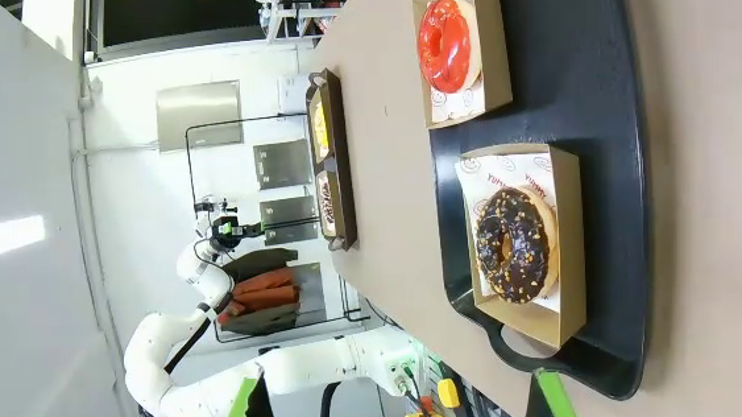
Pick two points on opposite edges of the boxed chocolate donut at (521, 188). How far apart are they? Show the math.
Actual size: about 15.0 cm
Edges: (515, 144), (529, 336)
Apparent size = sqrt((529 - 515)^2 + (336 - 144)^2) = 193 px
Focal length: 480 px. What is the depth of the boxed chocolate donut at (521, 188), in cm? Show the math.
Distance = focal length * actual size / apparent size = 480 * 15.0 / 193 = 37.3 cm
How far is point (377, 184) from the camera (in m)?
0.80
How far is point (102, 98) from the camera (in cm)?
388.3
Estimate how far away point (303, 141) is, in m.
4.46
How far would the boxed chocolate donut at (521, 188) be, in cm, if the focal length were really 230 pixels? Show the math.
Distance = focal length * actual size / apparent size = 230 * 15.0 / 193 = 17.9 cm
